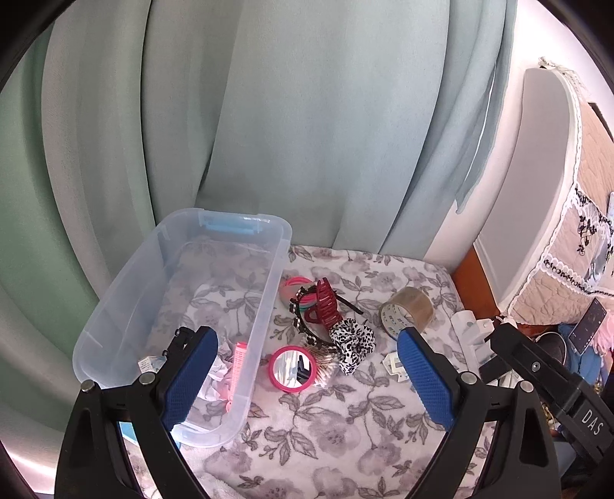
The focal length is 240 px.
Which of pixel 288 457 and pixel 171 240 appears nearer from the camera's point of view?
pixel 288 457

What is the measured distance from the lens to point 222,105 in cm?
30.2

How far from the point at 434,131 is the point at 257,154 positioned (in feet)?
1.022

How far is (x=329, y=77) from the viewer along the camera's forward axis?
26.9cm

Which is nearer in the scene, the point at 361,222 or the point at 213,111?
the point at 213,111

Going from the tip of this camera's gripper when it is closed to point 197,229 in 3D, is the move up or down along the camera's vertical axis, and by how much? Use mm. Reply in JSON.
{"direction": "up", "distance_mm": 88}

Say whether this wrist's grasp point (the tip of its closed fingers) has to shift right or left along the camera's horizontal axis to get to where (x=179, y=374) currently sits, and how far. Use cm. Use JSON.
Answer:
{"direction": "left", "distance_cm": 4.6}

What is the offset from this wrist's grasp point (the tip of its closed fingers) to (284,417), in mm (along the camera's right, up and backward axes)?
(-29, -188, -154)

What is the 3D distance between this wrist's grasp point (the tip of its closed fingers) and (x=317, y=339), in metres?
0.227

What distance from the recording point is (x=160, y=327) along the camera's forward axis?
360 mm

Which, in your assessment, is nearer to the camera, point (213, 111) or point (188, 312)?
point (213, 111)

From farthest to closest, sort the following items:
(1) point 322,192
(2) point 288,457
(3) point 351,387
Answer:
(1) point 322,192, (3) point 351,387, (2) point 288,457

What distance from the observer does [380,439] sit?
25.7 centimetres

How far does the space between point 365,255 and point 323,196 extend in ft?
0.598

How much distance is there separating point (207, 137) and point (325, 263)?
351 mm

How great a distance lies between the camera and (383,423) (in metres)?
0.276

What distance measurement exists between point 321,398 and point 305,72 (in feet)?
1.569

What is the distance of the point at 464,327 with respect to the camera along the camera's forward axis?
370 millimetres

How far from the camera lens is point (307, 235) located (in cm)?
52.5

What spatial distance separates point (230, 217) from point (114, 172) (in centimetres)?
21.1

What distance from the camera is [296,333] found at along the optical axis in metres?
0.392

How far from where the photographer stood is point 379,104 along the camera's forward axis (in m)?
0.299

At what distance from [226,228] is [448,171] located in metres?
0.409

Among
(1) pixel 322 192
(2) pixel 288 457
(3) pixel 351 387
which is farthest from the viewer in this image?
(1) pixel 322 192

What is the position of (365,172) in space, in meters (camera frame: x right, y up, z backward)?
(0.109, 0.161, -0.399)

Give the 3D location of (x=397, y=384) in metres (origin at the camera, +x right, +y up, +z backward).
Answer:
(0.149, -0.199, -0.322)

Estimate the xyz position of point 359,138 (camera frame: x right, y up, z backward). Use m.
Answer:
(0.091, 0.204, -0.350)
